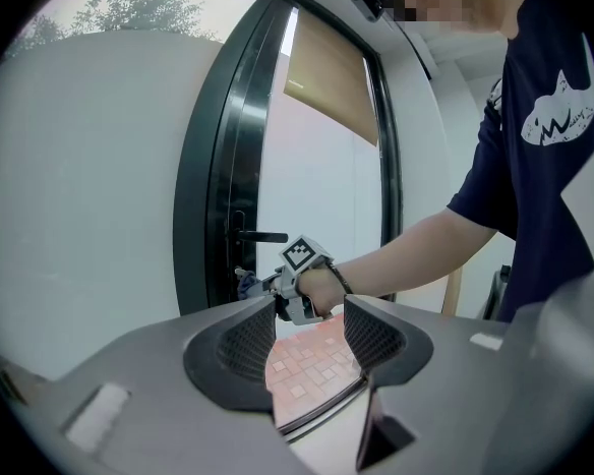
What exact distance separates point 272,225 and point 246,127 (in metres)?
0.267

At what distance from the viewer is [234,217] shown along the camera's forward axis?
33.8cm

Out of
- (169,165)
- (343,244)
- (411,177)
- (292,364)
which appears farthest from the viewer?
(292,364)

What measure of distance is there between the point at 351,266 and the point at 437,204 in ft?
2.612

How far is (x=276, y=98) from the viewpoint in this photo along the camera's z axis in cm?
37.6

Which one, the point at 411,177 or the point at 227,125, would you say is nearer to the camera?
the point at 227,125

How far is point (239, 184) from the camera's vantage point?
0.338 m

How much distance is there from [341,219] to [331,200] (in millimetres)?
87

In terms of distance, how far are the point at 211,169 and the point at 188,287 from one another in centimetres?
24.6

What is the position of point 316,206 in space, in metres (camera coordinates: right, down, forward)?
(0.067, -0.103, 0.506)

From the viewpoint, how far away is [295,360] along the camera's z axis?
111.6 cm

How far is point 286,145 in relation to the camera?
0.421m

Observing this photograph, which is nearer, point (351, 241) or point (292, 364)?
point (351, 241)

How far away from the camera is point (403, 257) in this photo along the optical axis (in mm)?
214

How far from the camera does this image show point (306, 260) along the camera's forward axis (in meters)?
0.286

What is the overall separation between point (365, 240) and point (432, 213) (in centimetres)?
44.8

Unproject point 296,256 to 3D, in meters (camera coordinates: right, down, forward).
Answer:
(-0.001, 0.038, 0.298)

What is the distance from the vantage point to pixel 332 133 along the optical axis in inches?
20.35

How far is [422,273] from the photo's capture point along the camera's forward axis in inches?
8.03

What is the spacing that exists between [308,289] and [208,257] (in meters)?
0.213

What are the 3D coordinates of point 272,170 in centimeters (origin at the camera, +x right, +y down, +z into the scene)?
(-7.2, -18.9, 40.7)

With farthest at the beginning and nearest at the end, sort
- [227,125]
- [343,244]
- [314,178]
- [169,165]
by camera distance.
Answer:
1. [343,244]
2. [314,178]
3. [227,125]
4. [169,165]

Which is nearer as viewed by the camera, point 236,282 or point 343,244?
point 236,282
